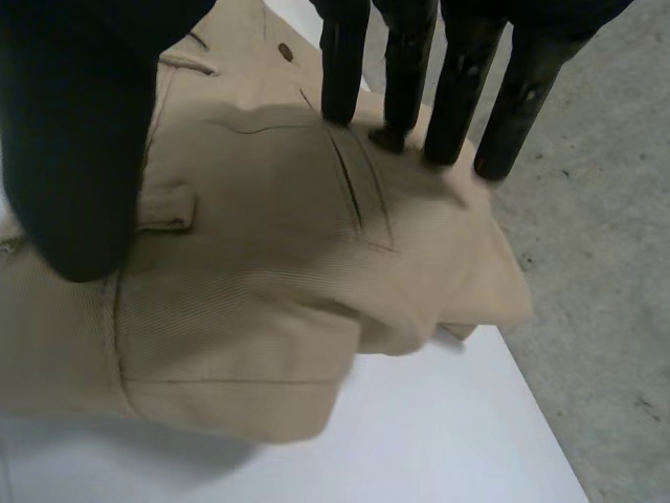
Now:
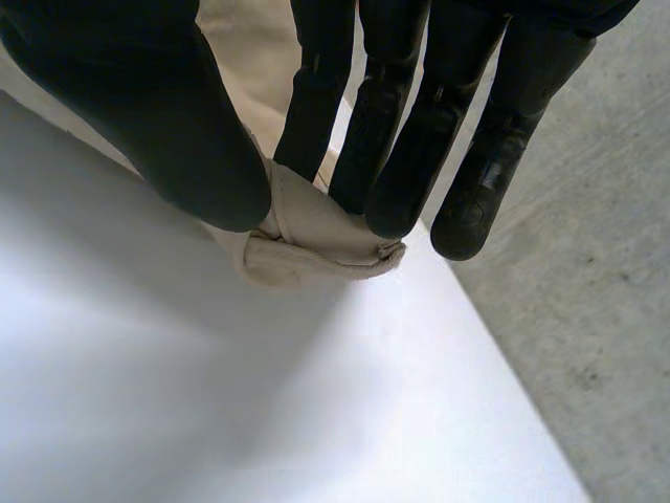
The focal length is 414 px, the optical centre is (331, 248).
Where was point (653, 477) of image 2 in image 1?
[564, 337]
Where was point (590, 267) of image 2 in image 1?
[539, 163]
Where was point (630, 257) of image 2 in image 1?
[574, 154]
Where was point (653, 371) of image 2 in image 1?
[578, 254]
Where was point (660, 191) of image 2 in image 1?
[609, 93]
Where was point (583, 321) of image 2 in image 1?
[526, 212]
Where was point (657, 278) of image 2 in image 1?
[594, 173]
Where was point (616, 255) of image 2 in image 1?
[562, 152]
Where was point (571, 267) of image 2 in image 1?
[521, 163]
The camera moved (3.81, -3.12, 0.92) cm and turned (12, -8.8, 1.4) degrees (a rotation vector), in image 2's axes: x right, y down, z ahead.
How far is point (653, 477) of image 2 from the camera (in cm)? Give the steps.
In image 1: (564, 337)
Lens distortion: small
With the camera's turn undone = (564, 337) rotated by (-12, 8.8, -1.4) degrees = (683, 442)
Disparity in y = 442 - 477 = -35 px
Pixels from centre = 442 - 248 = 194 px
Depth = (focal length * move down - pixels from centre * move ahead) / disparity = (414 * (-3.12) - 194 * 0.92) / (-35) = (-1291.68 - 178.48) / (-35) = -1470.16 / (-35) = 42.0 cm
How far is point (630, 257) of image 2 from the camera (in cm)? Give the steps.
In image 1: (574, 154)
Lens distortion: small
With the camera's turn undone = (574, 154) rotated by (-12, 8.8, -1.4) degrees = (658, 230)
Disparity in x = 658 - 630 = 28 px
Pixels from centre = 658 - 331 = 327 px
Depth = (focal length * move right - pixels from centre * move ahead) / disparity = (414 * 3.81 - 327 * 0.92) / 28 = (1577.34 - 300.84) / 28 = 1276.5 / 28 = 45.6 cm
